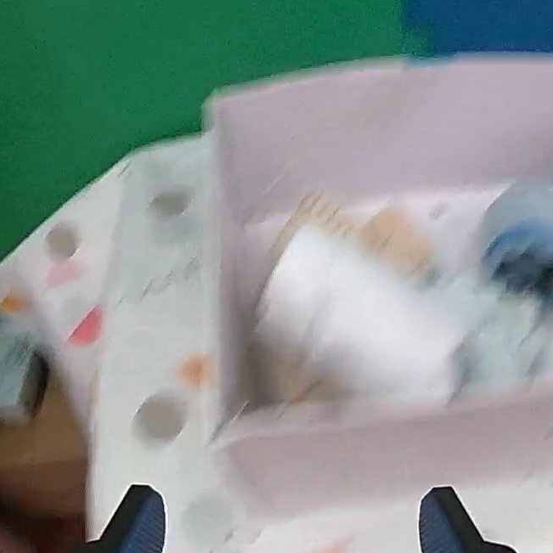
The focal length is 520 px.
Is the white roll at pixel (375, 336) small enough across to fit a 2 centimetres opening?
No.

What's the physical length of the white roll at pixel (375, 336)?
Probably 8.7 centimetres.

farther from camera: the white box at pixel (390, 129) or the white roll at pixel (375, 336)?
Probably the white box.

